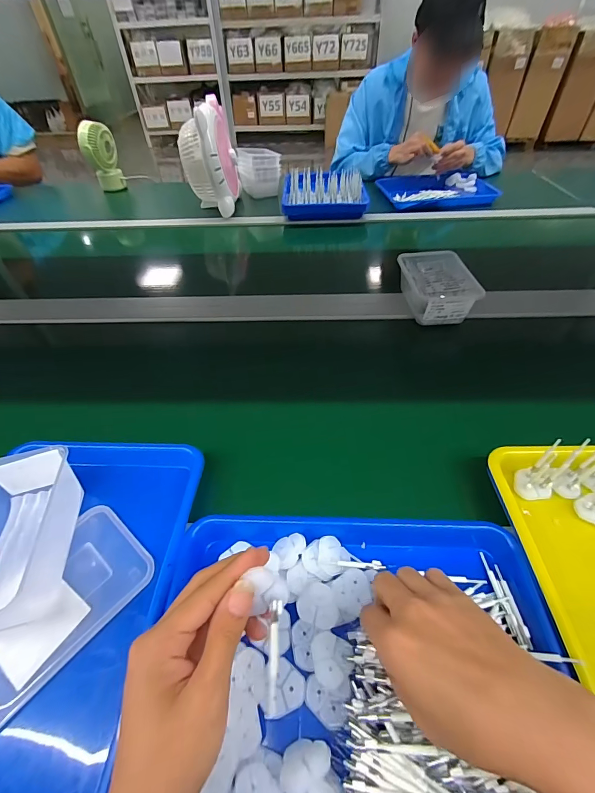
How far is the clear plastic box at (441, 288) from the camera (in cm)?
65.2
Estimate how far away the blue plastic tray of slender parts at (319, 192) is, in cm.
101.5
